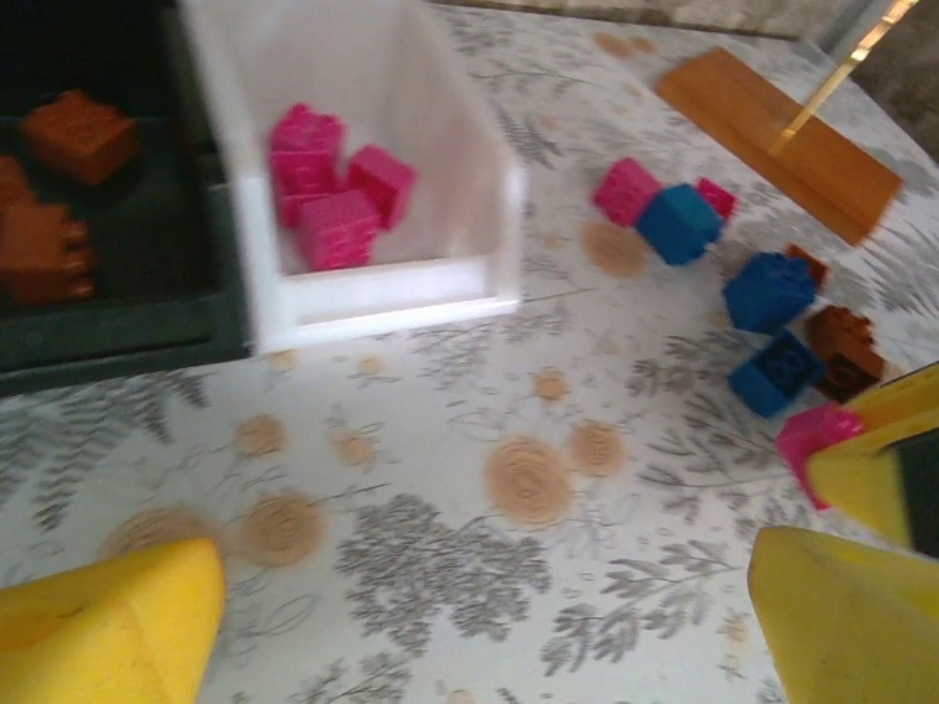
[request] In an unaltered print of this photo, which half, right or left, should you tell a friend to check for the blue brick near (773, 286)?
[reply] Right
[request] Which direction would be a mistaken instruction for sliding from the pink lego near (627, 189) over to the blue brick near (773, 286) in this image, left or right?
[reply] Left
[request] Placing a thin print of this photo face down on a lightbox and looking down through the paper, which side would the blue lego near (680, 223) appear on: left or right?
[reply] Left
